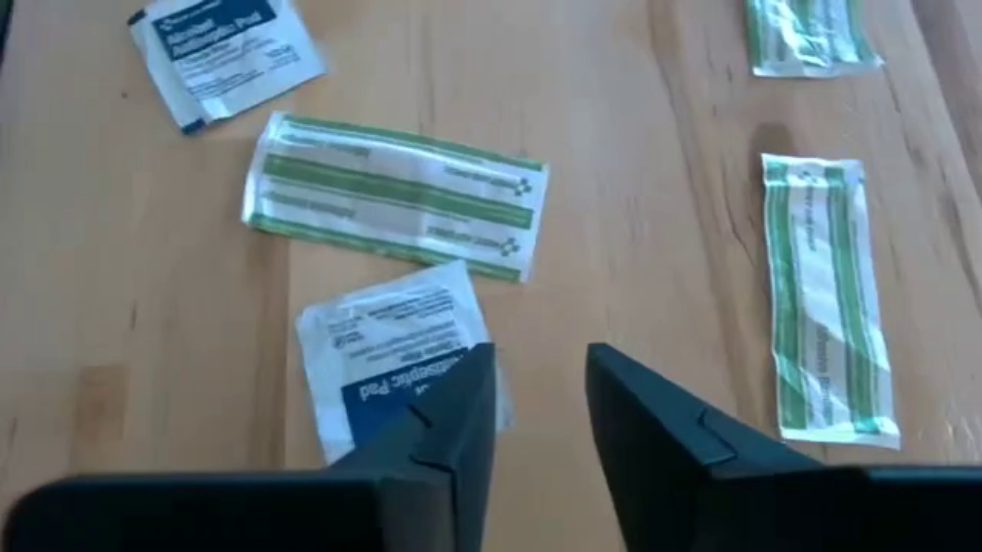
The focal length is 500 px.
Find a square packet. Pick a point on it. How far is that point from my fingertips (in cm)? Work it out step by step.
Where the fingertips would meet: pixel (549, 361), depth ~ 10.9 cm
Square packet: pixel (384, 361), depth ~ 14.2 cm
Forward = object depth - fingertip depth = 14.2 - 10.9 = 3.3 cm
Right of the fingertips ~ -4.4 cm
Down from the fingertips ~ 0.6 cm
Straight-line distance = sqrt(forward**2 + right**2 + down**2) = sqrt(3.3**2 + (-4.4)**2 + 0.6**2) = 5.5 cm
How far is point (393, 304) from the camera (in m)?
0.146
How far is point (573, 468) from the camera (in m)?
0.137
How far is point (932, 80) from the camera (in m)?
0.172
